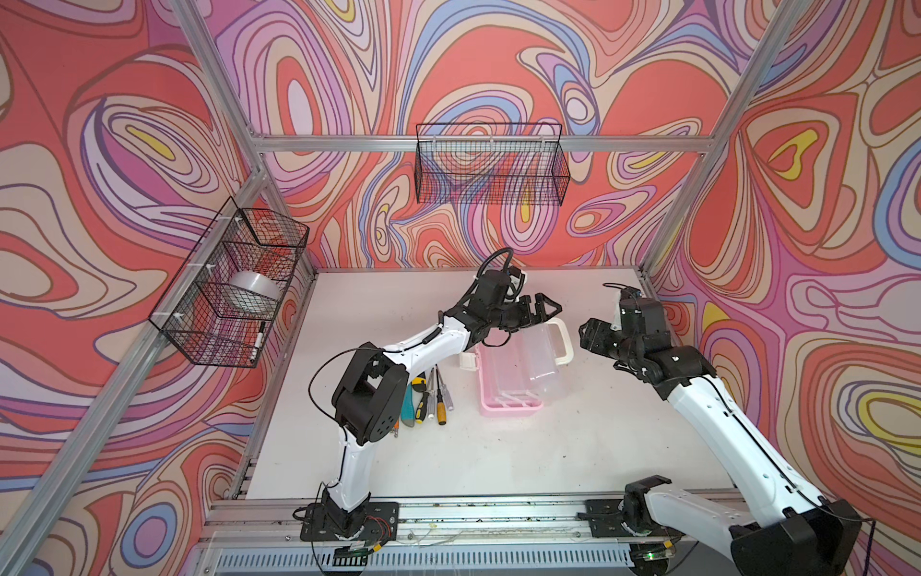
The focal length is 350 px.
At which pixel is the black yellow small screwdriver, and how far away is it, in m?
(419, 410), 0.886 m
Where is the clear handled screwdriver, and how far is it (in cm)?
(445, 395), 94.1 cm
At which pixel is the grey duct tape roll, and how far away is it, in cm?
(253, 282), 75.5 cm
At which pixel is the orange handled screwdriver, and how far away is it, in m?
(442, 409), 0.895 m
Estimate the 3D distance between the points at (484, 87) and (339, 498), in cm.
94.0
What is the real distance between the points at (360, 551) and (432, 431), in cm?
28.2
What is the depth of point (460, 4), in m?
0.739
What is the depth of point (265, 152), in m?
0.934
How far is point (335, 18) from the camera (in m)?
0.748
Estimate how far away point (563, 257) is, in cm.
125.8
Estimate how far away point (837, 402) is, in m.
0.628
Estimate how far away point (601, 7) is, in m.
0.747
